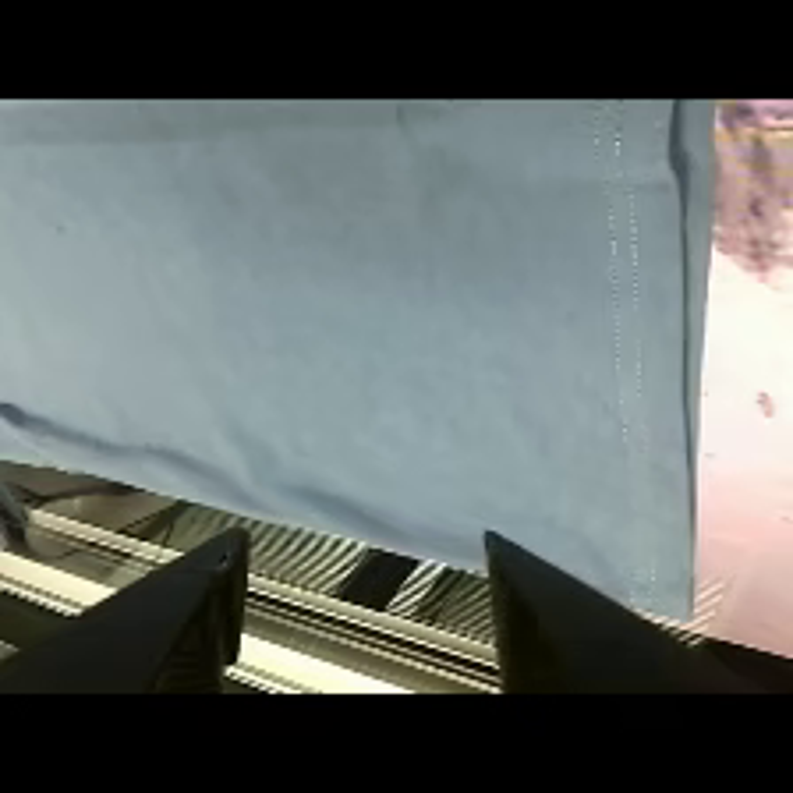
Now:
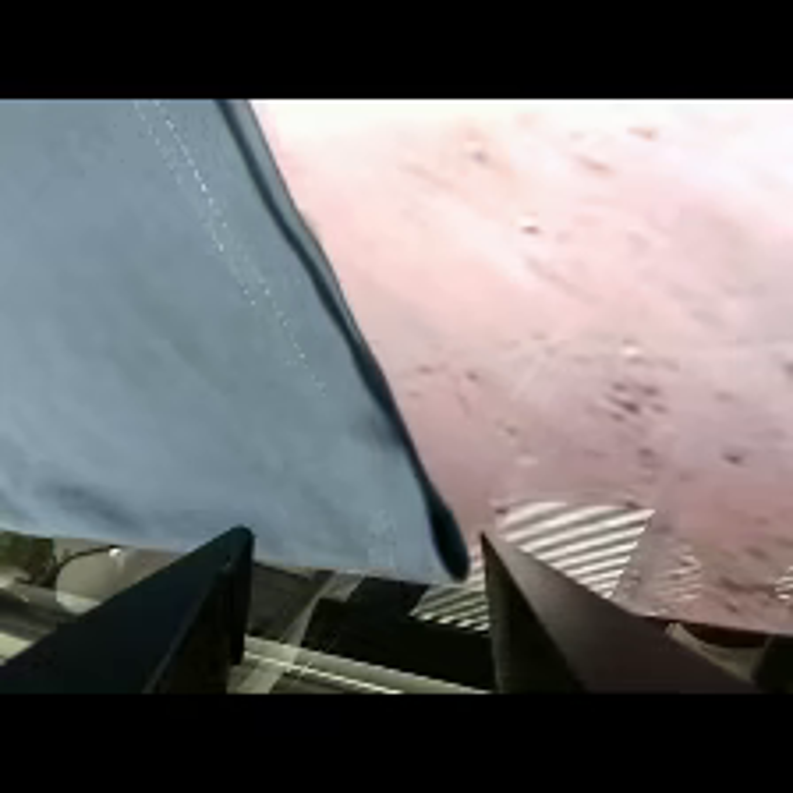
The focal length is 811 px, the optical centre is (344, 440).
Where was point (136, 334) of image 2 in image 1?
[488, 423]
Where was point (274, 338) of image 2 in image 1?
[617, 458]
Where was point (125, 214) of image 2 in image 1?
[543, 360]
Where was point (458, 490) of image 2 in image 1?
[700, 570]
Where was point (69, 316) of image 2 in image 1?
[426, 394]
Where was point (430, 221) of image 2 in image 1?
[781, 435]
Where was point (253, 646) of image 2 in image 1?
[405, 630]
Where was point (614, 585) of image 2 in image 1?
[778, 641]
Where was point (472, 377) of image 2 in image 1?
[755, 515]
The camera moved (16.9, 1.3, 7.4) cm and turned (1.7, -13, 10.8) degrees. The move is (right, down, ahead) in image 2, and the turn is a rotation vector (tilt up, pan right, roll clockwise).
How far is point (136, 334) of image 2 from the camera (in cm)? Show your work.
In image 1: (488, 423)
Lens distortion: small
With the camera's turn undone = (488, 423) rotated by (-1.7, 13, -10.8) degrees = (684, 400)
Disparity in x = 684 - 136 = 548 px
Pixels from centre = 684 - 344 = 340 px
Depth = (focal length * move right - pixels from centre * move ahead) / disparity = (811 * 16.9 - 340 * 7.4) / 548 = (13705.9 - 2516) / 548 = 11189.9 / 548 = 20.4 cm
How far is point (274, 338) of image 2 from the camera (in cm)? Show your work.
In image 1: (617, 458)
Lens distortion: small
With the camera's turn undone = (617, 458) rotated by (-1.7, 13, -10.8) degrees = (843, 409)
Disparity in x = 843 - 274 = 569 px
Pixels from centre = 843 - 344 = 499 px
Depth = (focal length * move right - pixels from centre * move ahead) / disparity = (811 * 16.9 - 499 * 7.4) / 569 = (13705.9 - 3692.6) / 569 = 10013.3 / 569 = 17.6 cm
